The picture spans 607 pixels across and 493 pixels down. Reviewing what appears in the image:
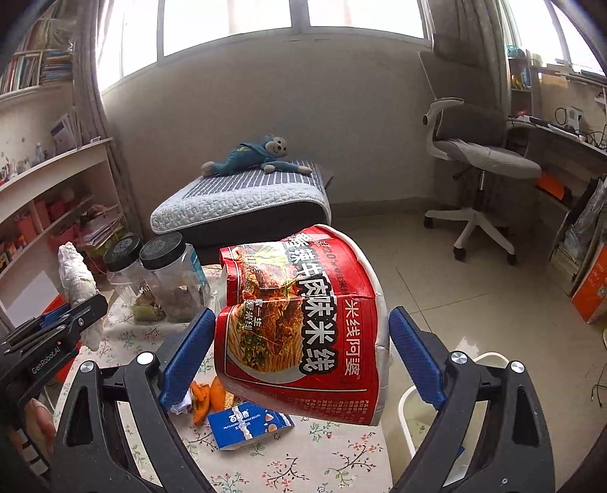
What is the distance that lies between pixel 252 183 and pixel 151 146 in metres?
0.859

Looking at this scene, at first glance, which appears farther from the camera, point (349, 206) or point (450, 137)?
point (349, 206)

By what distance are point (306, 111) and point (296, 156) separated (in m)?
0.243

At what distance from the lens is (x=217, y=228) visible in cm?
64.4

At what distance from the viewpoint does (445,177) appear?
1.137 meters

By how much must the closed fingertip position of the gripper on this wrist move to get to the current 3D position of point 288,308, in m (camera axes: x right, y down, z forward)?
(-0.008, -0.009, -0.023)

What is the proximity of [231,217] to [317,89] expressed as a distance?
0.828m

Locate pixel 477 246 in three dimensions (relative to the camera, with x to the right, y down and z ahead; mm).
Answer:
(888, -7, 960)

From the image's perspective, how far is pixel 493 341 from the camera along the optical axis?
1.729ft

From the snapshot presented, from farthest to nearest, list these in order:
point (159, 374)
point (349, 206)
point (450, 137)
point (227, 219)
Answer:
1. point (349, 206)
2. point (450, 137)
3. point (227, 219)
4. point (159, 374)

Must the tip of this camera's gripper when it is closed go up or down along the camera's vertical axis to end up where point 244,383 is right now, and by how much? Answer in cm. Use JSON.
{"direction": "down", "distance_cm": 2.7}

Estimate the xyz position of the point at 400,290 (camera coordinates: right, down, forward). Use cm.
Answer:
(35.4, 15.6, 80.3)

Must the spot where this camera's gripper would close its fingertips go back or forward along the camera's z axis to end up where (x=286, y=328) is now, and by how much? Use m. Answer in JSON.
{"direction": "back", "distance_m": 0.028}

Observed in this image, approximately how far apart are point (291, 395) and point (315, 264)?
0.069m

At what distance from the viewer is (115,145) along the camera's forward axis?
932mm

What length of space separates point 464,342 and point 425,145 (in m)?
1.072

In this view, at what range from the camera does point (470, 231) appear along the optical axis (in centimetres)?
92.7

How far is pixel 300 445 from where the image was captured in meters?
0.217

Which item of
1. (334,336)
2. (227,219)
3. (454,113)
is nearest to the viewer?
(334,336)

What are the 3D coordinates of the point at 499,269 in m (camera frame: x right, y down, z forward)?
(0.904, 0.098, 0.800)

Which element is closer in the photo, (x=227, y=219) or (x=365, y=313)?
(x=365, y=313)

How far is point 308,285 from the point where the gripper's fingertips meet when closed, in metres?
0.023

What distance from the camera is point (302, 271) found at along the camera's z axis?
4.81 inches

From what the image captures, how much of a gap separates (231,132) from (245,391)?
4.000ft

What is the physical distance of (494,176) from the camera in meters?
1.017

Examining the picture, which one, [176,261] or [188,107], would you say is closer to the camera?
[176,261]

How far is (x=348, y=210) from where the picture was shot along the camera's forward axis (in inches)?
52.27
